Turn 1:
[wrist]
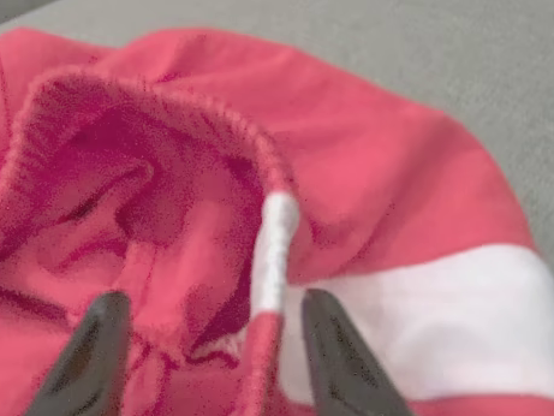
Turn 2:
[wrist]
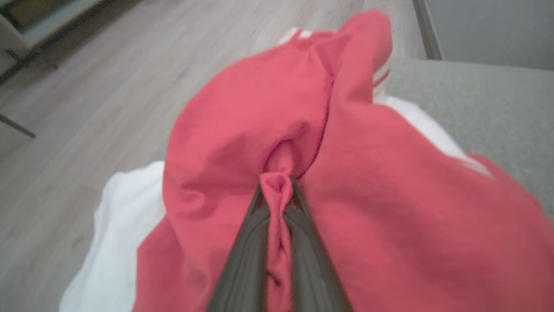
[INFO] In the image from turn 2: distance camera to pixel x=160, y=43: 1075 millimeters
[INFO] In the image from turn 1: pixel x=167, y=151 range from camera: 150 millimeters
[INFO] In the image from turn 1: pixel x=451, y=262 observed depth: 126 millimeters
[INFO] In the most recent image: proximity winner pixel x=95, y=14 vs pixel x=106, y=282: pixel x=106, y=282
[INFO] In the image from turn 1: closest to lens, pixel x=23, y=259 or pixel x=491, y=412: pixel x=491, y=412
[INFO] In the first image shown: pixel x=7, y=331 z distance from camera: 134 millimeters
